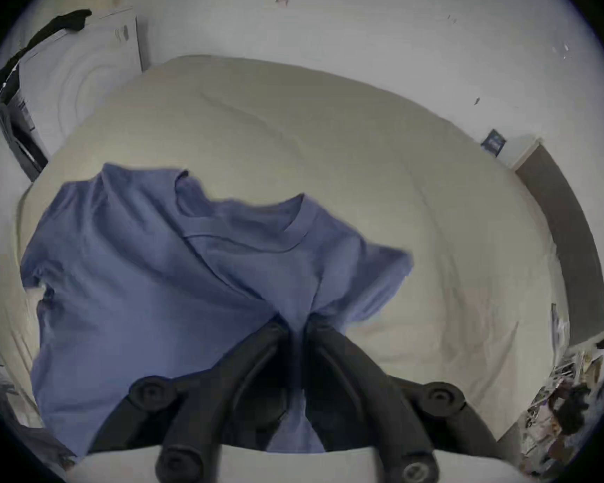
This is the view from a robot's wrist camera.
> Say the depth of the point at (466, 289). (Unit: centimeters) Roughly is fine. Say it as you would aloud.
twenty-three centimetres
> What's the camera depth reading for the point at (391, 326)? (Unit: centimeters) Roughly is fine. Say it as you would aloud.
nineteen centimetres
> Let me know the depth of the point at (192, 269). (Unit: centimeters) Roughly is fine. Say it as you would aloud.
seventeen centimetres
> Which of the point at (433, 350) and the point at (368, 191) is at the greater distance from the camera?
the point at (368, 191)
